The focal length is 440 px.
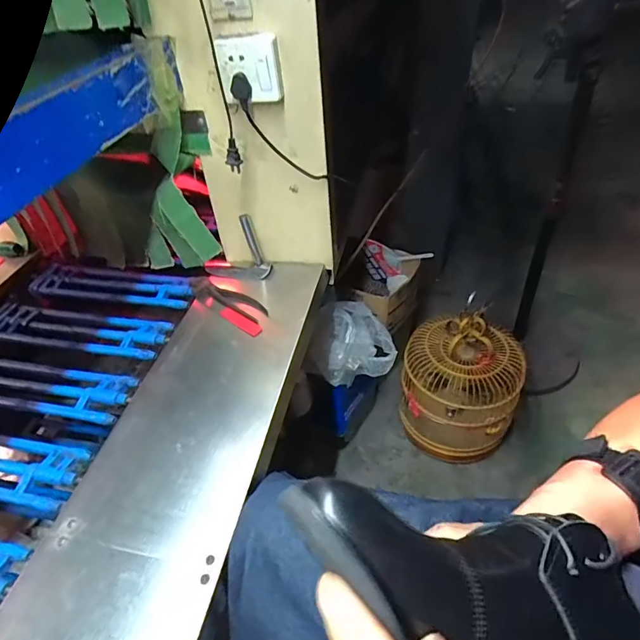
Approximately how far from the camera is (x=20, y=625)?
1.541 ft

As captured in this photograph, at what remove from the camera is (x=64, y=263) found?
106.0 cm

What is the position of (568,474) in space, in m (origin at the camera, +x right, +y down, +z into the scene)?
(0.191, 0.119, 0.337)

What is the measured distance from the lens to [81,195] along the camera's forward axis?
2.965 ft

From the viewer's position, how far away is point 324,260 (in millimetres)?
937

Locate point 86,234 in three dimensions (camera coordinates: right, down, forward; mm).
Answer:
(-526, -193, 984)

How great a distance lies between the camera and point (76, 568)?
1.661 ft

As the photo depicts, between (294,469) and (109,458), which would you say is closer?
(109,458)

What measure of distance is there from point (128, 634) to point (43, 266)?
0.888 m

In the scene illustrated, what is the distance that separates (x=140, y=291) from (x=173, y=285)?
0.090m

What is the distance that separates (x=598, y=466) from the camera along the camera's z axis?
13.22 inches

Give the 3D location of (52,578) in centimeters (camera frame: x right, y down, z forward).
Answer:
(-30.6, 29.6, 50.0)

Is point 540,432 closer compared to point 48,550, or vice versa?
point 48,550

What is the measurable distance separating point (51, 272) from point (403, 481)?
44.93 inches

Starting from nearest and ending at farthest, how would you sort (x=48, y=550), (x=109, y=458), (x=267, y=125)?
1. (x=48, y=550)
2. (x=109, y=458)
3. (x=267, y=125)

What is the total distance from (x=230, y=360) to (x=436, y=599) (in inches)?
23.53

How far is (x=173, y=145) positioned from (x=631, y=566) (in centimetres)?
78.4

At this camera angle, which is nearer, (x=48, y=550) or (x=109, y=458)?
(x=48, y=550)

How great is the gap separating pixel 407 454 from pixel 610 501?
111.7cm

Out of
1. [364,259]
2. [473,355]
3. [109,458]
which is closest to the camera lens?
[109,458]

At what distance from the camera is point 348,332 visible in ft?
3.222

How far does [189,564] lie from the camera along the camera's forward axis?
0.503 m

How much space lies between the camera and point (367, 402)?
1.396m
